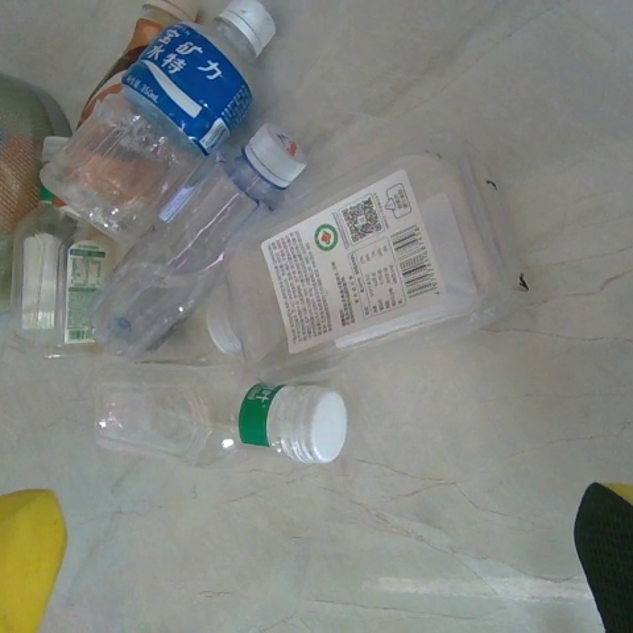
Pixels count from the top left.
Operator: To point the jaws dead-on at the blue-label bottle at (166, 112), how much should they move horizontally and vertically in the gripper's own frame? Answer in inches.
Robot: left by 3.2, up by 1.9
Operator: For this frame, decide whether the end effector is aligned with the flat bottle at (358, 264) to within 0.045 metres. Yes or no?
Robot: Yes.
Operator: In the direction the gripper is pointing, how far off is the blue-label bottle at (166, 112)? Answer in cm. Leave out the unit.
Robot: 23.4
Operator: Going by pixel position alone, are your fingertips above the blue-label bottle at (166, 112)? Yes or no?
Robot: No.
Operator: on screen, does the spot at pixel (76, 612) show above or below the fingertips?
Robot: Below.
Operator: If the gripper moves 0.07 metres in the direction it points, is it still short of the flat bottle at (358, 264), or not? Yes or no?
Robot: Yes.
